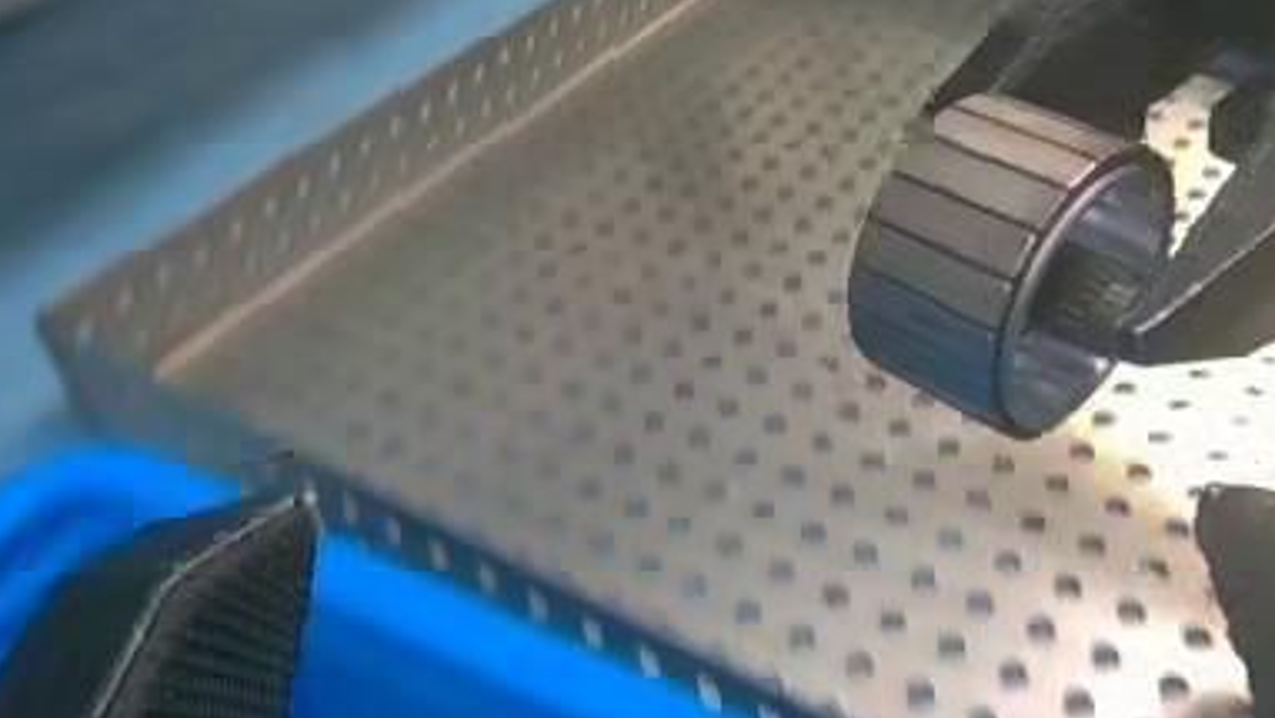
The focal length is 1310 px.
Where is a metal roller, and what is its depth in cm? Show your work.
Location: (1019, 225)
Opposite edges: (938, 396), (1070, 123)
Apparent size = √((1070 − 938)² + (396 − 123)²) = 303 px
Real size ≈ 4.2 cm
Distance = focal length × real size / apparent size = 1310 × 4.2 / 303 = 18.2 cm
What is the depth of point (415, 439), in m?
0.367
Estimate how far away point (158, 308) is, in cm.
39.9
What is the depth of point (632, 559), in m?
0.321
